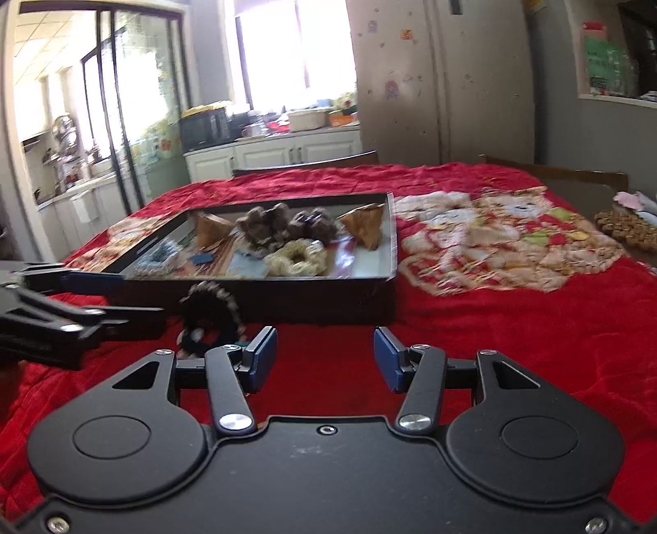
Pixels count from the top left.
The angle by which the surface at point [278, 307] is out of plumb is 2°.
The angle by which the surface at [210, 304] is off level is 75°.
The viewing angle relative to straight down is 60°.
